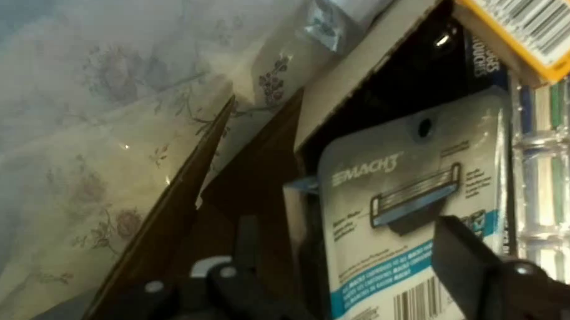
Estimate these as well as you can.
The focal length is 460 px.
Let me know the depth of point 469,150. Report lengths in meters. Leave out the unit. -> 0.205
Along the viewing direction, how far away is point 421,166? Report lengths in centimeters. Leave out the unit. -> 19.5
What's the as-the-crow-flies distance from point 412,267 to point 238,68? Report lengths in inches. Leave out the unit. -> 6.2
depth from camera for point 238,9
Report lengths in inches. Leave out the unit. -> 10.7
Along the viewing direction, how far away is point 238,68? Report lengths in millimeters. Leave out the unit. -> 286
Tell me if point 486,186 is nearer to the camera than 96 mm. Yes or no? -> No
